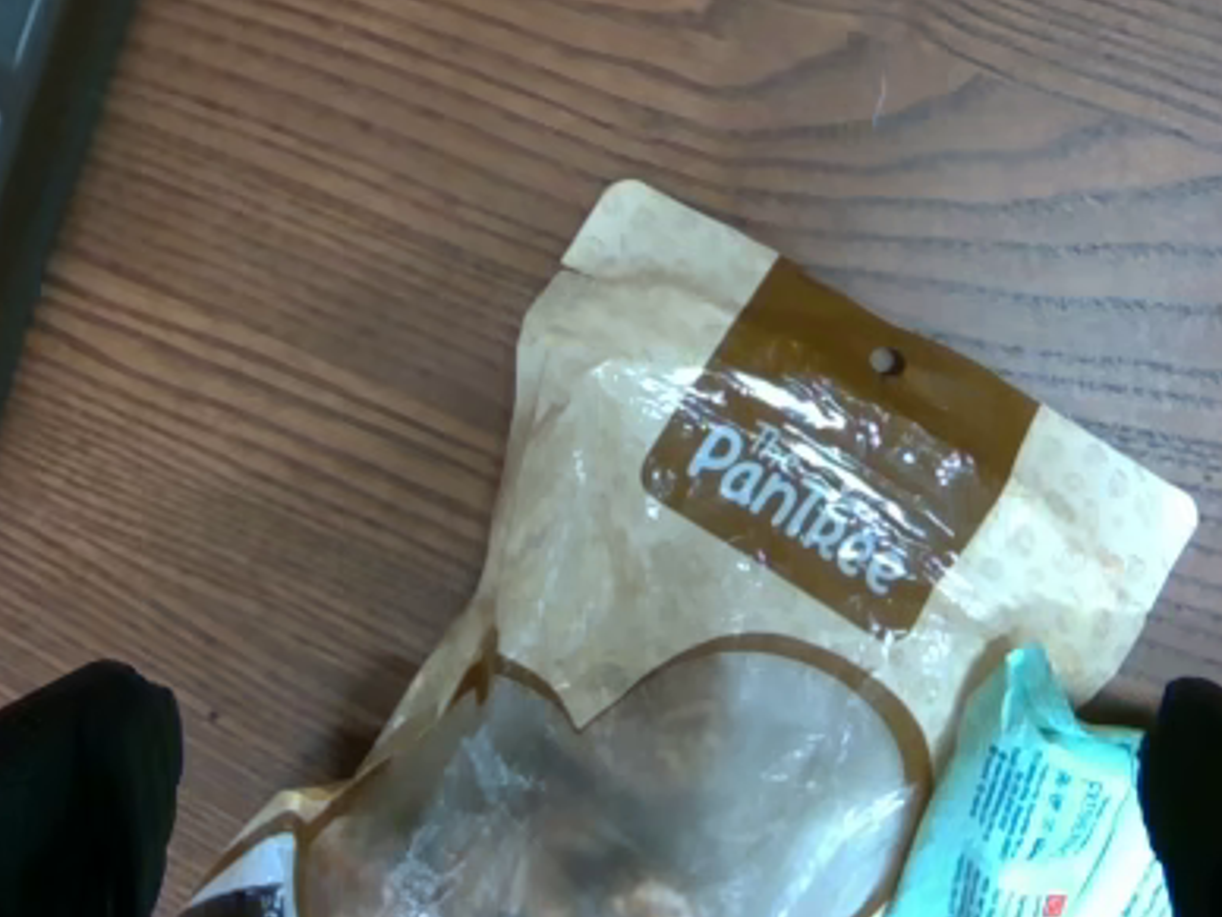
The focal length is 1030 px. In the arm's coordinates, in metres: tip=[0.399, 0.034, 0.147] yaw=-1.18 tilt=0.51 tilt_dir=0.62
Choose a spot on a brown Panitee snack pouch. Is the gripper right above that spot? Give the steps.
Brown Panitee snack pouch: pixel (804, 521)
Where the gripper would land: (720, 541)
Offset right in the picture: about 0.018 m
Offset up in the picture: about 0.004 m
Picture right, in the arm's axes = (cos(yaw), sin(yaw)) = (cos(-1.18), sin(-1.18)) = (0.381, -0.925)
Picture up, in the arm's axes = (-sin(yaw), cos(yaw)) = (0.925, 0.381)
Move = offset right * picture right + offset up * picture up = 0.018 * (0.381, -0.925) + 0.004 * (0.925, 0.381) = (0.011, -0.015) m
Goal = tip + move = (0.399, 0.034) + (0.011, -0.015) = (0.410, 0.019) m
Distance to move = sqrt(0.011^2 + (-0.015)^2) = 0.019 m
Lined up (within 0.02 m)? 0.019 < 0.02, so yes
